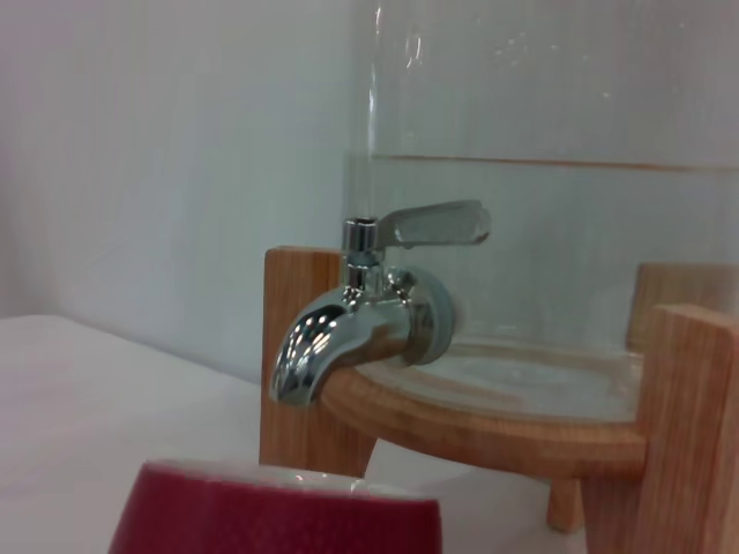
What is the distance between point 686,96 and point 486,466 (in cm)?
12.9

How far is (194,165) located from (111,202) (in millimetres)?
131

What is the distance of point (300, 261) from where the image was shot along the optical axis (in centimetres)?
29.1

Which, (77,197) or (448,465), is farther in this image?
(77,197)

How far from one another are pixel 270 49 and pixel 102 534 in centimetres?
34.8

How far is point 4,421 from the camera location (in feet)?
1.50

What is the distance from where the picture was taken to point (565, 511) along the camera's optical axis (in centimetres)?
36.0

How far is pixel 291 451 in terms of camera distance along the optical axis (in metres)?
0.30

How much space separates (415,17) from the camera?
219mm

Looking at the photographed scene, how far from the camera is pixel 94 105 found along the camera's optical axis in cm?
66.6

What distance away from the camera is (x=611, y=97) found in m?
0.21

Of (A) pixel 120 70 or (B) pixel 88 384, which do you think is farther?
(A) pixel 120 70

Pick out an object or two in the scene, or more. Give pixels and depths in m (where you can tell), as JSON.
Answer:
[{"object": "cup", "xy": [278, 513]}, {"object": "chrome faucet", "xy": [348, 317], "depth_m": 0.206}]

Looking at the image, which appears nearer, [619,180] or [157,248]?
[619,180]

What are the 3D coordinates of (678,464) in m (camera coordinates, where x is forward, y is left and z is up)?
(0.201, -0.086, -0.052)

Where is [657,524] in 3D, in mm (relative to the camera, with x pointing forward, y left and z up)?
(207, -82, -72)

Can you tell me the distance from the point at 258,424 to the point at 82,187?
0.35 m

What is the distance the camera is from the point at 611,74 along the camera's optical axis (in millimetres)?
208
